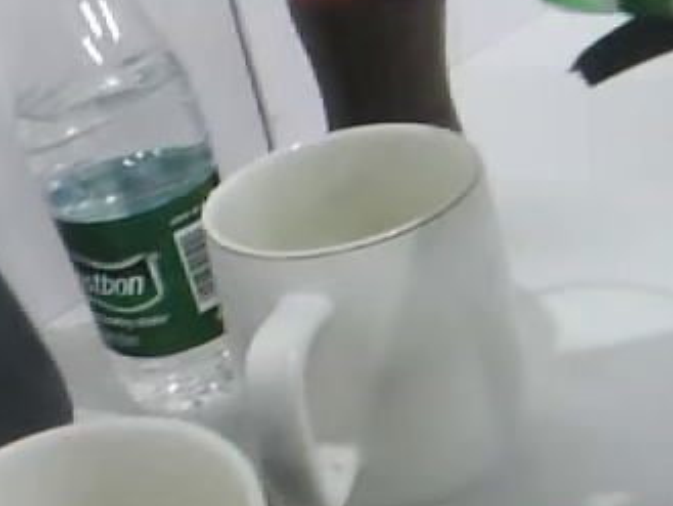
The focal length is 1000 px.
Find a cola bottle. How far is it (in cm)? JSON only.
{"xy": [363, 7], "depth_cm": 35.4}
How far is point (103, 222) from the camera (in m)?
0.315
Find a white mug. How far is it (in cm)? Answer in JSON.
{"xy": [383, 312], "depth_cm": 25.5}
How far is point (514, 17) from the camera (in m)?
0.625
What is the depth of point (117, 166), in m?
0.311
